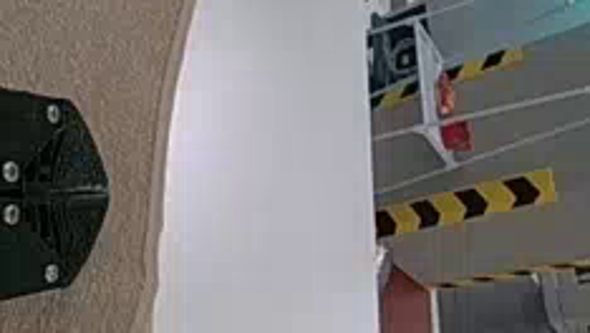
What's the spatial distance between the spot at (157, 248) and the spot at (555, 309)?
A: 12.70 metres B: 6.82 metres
B

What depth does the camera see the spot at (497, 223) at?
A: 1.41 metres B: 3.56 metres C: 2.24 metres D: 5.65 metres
C

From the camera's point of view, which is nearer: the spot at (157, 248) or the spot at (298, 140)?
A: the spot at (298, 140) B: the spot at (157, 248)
B

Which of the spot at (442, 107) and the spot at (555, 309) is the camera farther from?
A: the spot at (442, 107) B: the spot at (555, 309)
B

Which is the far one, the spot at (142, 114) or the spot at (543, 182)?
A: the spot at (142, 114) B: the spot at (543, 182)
B

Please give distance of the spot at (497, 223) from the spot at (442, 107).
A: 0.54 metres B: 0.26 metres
A

